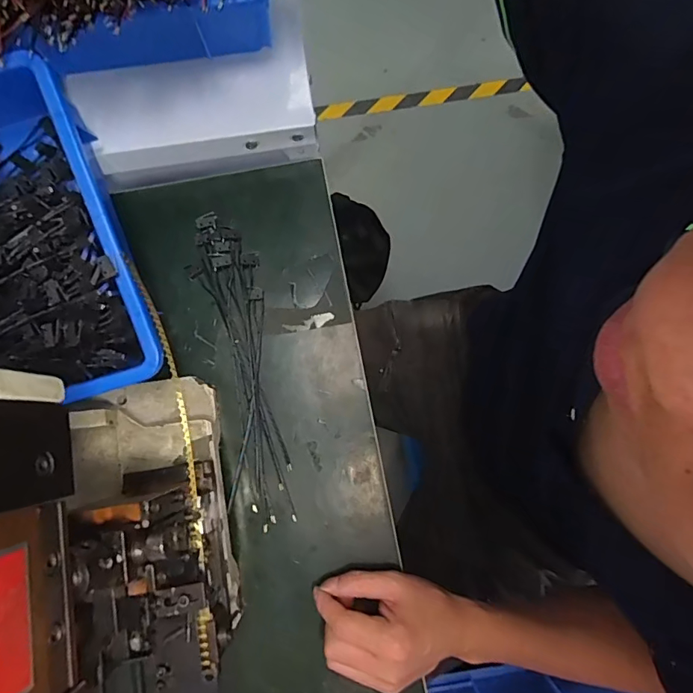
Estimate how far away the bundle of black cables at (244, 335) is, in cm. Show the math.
Opposite edges: (214, 213), (265, 531)
Actual size ≈ 33.2 cm
Size in the image = √((265 − 214)² + (531 − 213)²) = 322 px
Focal length ≈ 470 px
Depth = focal length × actual size / size in the image = 470 × 33.2 / 322 = 48.5 cm
